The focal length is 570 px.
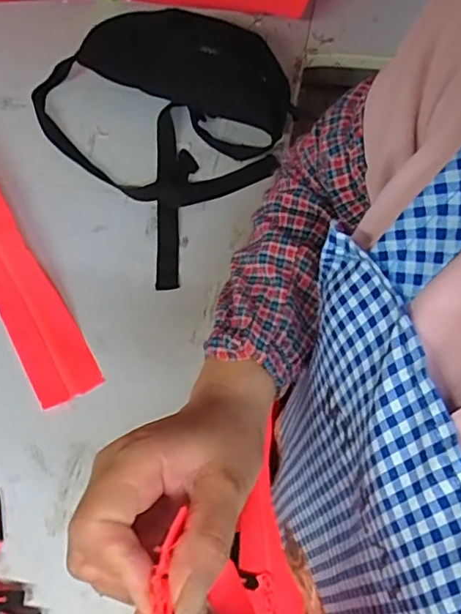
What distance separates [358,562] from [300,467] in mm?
86

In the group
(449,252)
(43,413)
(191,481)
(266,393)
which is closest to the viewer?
(449,252)

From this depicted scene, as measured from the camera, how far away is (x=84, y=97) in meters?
0.709

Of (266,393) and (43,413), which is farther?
(43,413)

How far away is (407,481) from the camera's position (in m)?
0.234

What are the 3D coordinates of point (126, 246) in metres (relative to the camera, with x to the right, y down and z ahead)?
(-0.113, -0.066, 0.614)

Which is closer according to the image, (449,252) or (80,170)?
(449,252)

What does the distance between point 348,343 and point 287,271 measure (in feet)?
0.337

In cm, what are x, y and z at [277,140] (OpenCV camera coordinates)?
(5.4, -19.1, 64.1)

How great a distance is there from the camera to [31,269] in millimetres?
602

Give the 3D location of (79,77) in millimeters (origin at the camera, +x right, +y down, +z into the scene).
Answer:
(-194, -294, 719)

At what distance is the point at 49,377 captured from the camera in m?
0.542

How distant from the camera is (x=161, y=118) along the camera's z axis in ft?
2.229

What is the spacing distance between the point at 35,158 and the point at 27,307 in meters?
0.198

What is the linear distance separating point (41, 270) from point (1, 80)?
0.371 metres

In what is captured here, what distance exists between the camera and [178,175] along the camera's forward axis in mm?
629

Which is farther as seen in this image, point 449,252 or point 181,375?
point 181,375

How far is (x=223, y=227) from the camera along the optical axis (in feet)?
2.013

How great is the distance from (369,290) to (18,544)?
1.290 feet

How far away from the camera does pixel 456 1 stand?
23.0cm

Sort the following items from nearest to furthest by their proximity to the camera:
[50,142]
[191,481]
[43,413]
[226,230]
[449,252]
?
[449,252]
[191,481]
[43,413]
[226,230]
[50,142]

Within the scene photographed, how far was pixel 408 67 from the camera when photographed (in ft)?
0.857

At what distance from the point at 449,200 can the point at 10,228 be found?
1.715 ft
